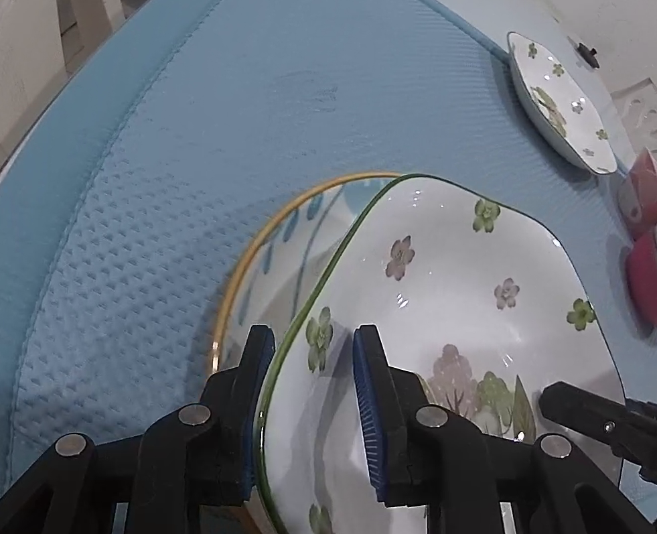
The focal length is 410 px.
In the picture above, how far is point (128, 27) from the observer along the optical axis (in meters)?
0.178

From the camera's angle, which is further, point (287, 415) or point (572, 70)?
point (572, 70)

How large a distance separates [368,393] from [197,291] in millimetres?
89

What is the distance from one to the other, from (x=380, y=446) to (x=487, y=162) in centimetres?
26.9

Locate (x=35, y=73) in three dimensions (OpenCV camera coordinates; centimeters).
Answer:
(-21.9, -14.0, 22.4)

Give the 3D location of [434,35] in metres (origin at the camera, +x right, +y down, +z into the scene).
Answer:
(0.103, -0.215, 0.334)

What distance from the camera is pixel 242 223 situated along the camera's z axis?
17.4 centimetres

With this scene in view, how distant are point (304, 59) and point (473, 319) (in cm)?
18.2

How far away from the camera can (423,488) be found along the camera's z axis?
0.068 meters

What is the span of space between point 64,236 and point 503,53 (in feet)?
1.513

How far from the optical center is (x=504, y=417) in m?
0.165

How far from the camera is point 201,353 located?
0.480 feet

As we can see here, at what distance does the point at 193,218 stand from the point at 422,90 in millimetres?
208

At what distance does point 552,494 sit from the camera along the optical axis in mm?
56

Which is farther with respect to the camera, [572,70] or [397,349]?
[572,70]

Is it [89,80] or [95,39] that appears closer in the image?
[89,80]

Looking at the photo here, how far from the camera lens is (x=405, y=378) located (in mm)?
94

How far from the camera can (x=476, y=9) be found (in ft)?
1.528

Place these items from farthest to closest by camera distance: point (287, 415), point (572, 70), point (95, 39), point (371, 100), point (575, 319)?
1. point (572, 70)
2. point (95, 39)
3. point (371, 100)
4. point (575, 319)
5. point (287, 415)

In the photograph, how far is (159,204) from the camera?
0.158 m

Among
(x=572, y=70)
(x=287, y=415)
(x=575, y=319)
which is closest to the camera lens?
(x=287, y=415)

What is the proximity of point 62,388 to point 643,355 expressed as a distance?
0.491 meters

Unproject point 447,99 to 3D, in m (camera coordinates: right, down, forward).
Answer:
(0.096, -0.130, 0.296)
